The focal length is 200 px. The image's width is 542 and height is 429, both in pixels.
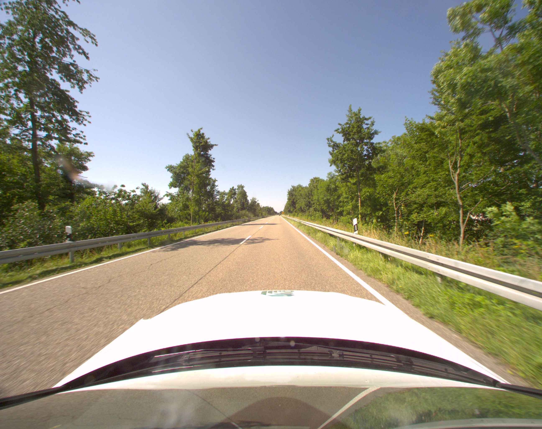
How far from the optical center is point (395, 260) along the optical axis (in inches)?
205

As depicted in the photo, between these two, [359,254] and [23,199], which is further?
[23,199]

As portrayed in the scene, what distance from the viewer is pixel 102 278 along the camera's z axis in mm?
5106

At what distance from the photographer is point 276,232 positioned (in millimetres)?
16812

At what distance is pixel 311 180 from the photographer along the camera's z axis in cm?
5837

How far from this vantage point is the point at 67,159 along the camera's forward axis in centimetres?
1221

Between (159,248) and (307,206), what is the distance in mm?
38031

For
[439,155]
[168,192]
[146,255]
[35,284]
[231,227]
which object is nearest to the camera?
[35,284]

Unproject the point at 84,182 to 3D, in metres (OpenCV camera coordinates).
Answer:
(-24.41, -3.85, 26.06)

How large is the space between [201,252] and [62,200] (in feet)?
30.2

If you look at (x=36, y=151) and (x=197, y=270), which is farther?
(x=36, y=151)

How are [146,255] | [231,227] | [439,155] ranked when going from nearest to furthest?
[146,255] < [439,155] < [231,227]

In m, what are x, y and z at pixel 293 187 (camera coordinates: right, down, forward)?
(7.15, -9.60, 76.47)

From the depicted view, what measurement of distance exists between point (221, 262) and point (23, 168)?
13.3m

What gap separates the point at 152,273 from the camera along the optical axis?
213 inches

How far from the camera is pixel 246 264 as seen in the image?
6.26 meters

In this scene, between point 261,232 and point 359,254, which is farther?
point 261,232

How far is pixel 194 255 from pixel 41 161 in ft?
36.0

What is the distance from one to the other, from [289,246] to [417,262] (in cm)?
583

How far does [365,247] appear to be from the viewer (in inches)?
268

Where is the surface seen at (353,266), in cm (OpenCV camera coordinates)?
(224, 149, 575)

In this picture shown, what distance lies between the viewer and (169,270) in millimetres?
5671

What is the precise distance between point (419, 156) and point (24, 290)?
1863 centimetres
